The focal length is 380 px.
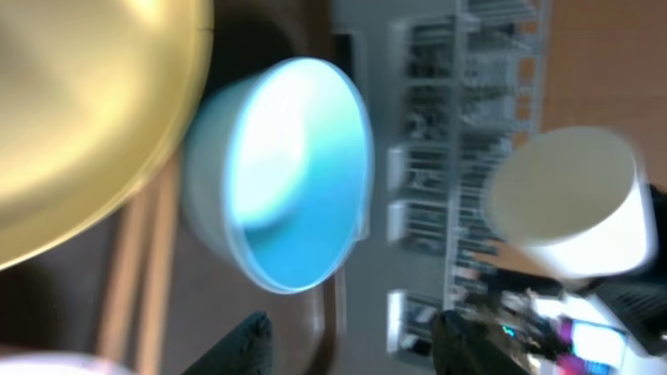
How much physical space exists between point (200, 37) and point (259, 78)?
30 millimetres

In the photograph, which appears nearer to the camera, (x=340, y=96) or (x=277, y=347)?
(x=340, y=96)

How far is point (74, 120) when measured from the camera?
0.14 meters

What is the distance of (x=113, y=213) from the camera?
163mm

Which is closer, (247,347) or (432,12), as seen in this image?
(247,347)

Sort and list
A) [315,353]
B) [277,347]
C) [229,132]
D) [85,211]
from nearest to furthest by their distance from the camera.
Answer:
[85,211]
[229,132]
[277,347]
[315,353]

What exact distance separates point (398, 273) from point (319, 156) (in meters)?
0.10

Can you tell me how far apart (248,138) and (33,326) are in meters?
0.13

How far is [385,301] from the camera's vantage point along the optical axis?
0.29 m

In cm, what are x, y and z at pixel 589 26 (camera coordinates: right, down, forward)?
(51.7, -32.5, 74.7)

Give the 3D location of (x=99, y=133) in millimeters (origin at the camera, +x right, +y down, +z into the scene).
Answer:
(-90, -21, 151)

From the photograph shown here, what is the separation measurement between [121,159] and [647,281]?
264mm

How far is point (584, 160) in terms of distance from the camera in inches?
7.79

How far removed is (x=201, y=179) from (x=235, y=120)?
34 mm

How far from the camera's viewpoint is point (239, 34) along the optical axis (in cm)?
20.9

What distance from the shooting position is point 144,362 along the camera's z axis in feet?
0.60

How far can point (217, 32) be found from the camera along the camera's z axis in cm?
19.7

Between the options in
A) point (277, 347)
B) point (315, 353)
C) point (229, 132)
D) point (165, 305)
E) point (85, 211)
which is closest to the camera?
point (85, 211)

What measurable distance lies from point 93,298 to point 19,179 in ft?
0.18

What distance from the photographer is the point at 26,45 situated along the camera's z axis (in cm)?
13.2

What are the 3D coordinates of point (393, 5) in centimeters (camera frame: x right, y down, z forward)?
(3.8, -11.4, 23.9)

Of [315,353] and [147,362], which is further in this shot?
[315,353]

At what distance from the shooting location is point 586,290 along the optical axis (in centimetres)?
21.1
